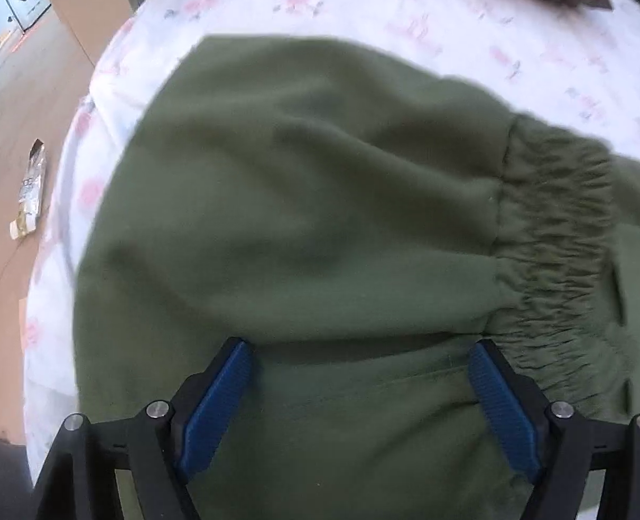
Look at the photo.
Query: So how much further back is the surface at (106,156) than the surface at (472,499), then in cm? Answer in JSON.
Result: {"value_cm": 7.1}
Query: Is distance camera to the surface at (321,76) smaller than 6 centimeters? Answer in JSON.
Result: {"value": false}
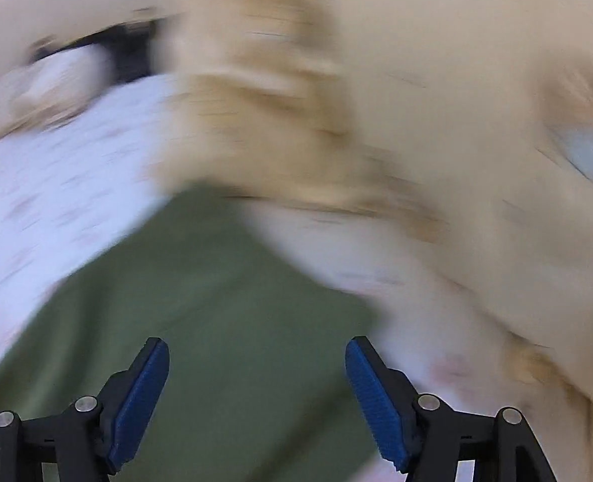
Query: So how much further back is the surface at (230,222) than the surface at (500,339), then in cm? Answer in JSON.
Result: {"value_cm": 6.5}
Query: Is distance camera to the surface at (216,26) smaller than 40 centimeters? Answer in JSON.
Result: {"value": true}
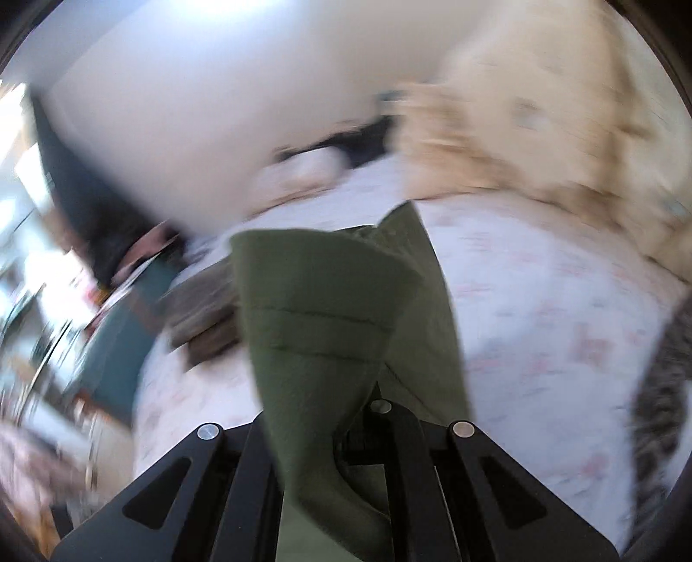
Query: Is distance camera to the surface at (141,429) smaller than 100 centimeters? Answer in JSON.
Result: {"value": true}
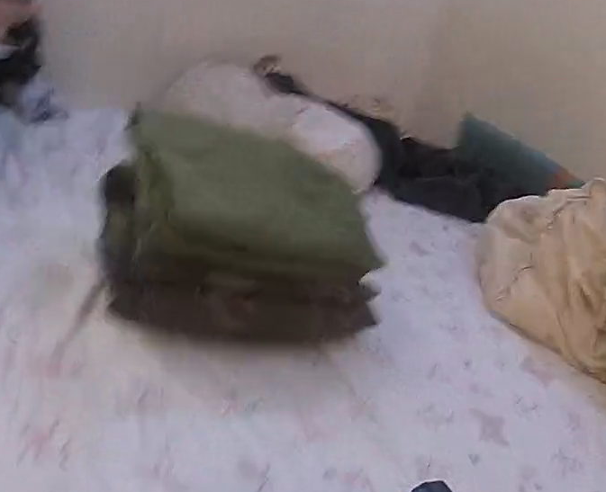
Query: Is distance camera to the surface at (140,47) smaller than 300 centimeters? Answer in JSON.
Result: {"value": true}
